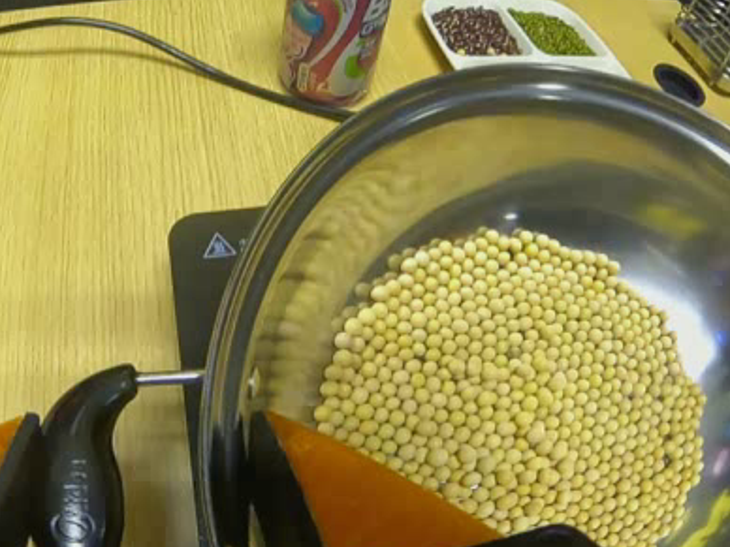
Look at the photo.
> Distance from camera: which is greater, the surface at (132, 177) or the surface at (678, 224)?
the surface at (132, 177)
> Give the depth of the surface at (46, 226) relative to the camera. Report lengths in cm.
26.8 centimeters
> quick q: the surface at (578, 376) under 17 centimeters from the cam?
no
